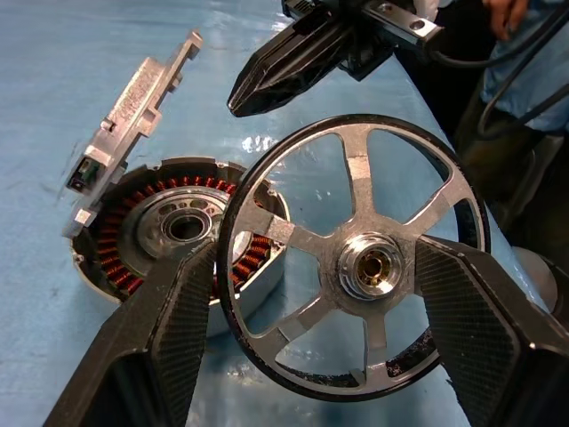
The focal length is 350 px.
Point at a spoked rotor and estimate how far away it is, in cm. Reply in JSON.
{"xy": [355, 266], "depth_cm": 9.6}
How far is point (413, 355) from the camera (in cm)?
11.3
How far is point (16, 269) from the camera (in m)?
0.17
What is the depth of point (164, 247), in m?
0.15
